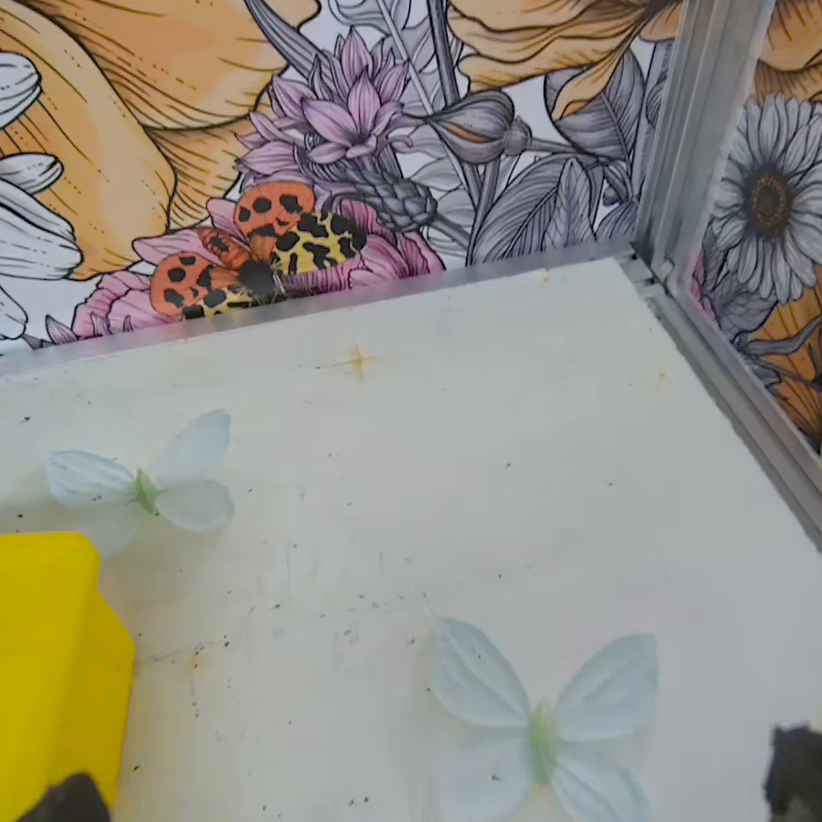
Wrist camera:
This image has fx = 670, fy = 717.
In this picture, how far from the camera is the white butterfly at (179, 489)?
about 37.3 centimeters
